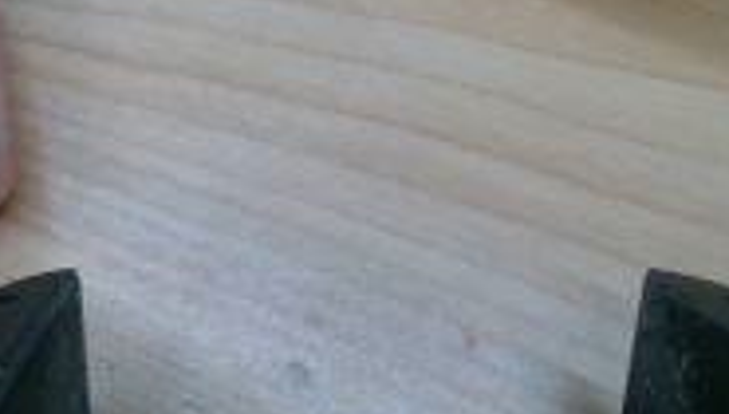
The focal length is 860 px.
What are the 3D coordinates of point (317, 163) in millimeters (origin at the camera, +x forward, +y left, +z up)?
(127, 7, 6)

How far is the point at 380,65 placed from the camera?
13.8cm

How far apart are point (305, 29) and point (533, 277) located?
2.18 inches

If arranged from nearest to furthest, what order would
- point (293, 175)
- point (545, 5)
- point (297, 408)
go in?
point (297, 408), point (293, 175), point (545, 5)

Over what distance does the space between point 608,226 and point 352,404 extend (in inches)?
1.79

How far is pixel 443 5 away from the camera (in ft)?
0.481

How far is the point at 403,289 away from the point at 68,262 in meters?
0.046

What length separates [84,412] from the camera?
99 millimetres

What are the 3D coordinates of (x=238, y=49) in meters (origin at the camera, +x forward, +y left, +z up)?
(0.139, 0.020, 0.025)

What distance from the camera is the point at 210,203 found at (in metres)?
0.122

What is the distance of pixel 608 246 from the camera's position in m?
0.123

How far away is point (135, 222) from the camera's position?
119mm

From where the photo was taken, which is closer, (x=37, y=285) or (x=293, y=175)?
(x=37, y=285)

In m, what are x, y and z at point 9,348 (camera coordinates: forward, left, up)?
(0.072, 0.031, -0.012)

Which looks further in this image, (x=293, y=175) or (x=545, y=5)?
(x=545, y=5)

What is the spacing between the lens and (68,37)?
0.452 feet

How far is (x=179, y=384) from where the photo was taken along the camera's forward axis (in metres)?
0.106

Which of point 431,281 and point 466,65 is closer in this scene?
point 431,281

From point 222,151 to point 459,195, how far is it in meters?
0.035

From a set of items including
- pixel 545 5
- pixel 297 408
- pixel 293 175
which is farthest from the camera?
pixel 545 5

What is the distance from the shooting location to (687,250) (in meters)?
0.123

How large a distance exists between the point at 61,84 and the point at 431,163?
0.191 ft
